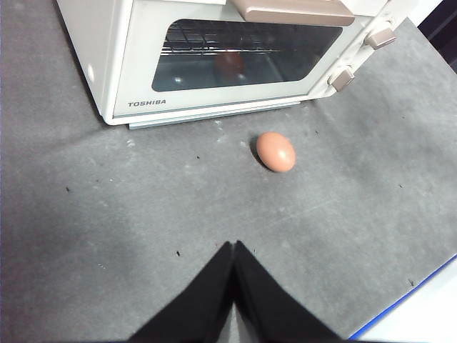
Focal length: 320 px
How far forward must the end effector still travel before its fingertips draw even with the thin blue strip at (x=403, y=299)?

About 229 millimeters

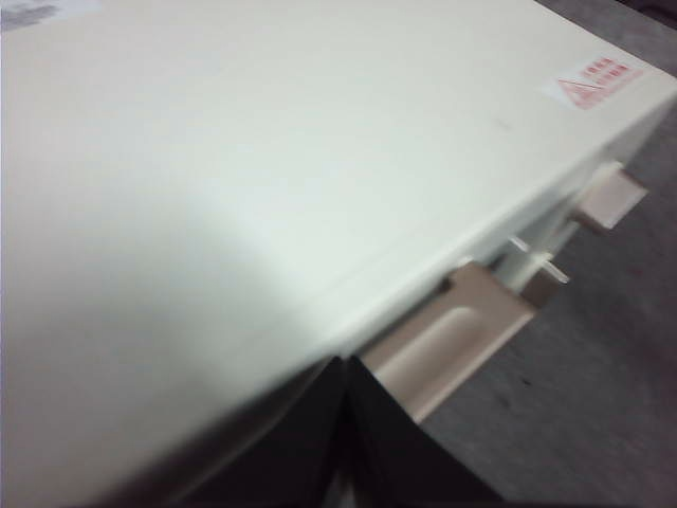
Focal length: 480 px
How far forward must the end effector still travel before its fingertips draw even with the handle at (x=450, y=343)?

About 14 millimeters

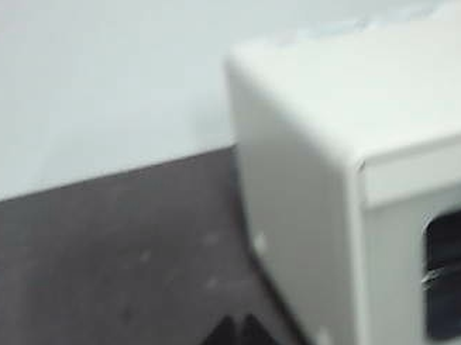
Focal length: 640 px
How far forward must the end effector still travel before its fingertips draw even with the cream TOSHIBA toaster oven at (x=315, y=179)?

About 197 millimeters

